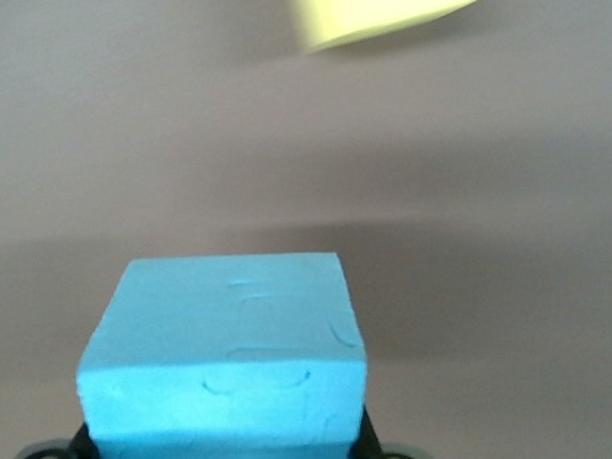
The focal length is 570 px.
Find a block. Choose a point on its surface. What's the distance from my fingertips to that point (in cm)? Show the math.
Where the fingertips would meet: pixel (237, 413), depth: about 16.4 cm
Block: pixel (220, 373), depth: about 11.4 cm
Ahead = object depth - fingertip depth = 11.4 - 16.4 = -5.0 cm
Right of the fingertips: about 0.0 cm
Down from the fingertips: about -2.6 cm
Total distance = sqrt(ahead^2 + right^2 + down^2) = sqrt((-5.0)^2 + 0.0^2 + (-2.6)^2) = 5.6 cm
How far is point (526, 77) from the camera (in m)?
0.285
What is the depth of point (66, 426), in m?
0.321
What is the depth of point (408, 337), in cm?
31.2
